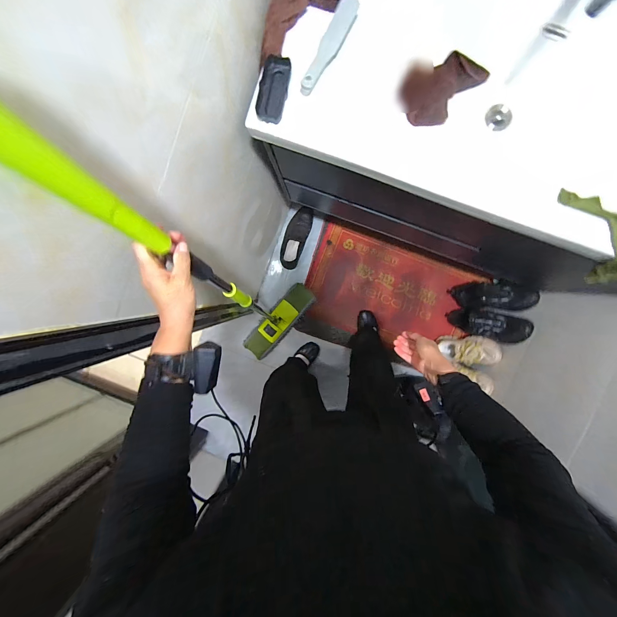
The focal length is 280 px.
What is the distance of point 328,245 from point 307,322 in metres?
0.381

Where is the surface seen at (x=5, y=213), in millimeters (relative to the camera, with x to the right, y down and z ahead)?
(-285, -90, 260)

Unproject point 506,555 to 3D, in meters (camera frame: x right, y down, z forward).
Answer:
(0.293, 0.365, 0.409)

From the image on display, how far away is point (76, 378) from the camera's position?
122.6 cm

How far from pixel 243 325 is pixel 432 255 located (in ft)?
3.132

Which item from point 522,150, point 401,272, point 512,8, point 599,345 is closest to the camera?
point 512,8

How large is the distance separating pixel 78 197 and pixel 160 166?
215 mm

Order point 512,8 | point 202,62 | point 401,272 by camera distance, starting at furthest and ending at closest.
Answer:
point 401,272, point 512,8, point 202,62

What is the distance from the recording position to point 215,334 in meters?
1.378

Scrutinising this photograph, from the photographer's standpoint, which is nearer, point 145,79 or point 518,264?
point 145,79

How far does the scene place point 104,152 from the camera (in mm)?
326

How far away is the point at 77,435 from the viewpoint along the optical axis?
50.05 inches

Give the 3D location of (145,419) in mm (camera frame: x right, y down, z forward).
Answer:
(-208, 141, 353)

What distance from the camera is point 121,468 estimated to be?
33.8cm

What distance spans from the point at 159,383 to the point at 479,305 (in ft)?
3.889

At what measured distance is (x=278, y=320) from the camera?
1332mm

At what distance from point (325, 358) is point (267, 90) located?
1.063m

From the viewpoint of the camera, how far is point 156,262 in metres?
0.358

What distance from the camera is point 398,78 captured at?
2.243 ft

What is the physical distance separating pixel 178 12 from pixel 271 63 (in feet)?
0.682

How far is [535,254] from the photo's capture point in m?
1.022

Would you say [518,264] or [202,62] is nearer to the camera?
[202,62]

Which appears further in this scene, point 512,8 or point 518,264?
point 518,264
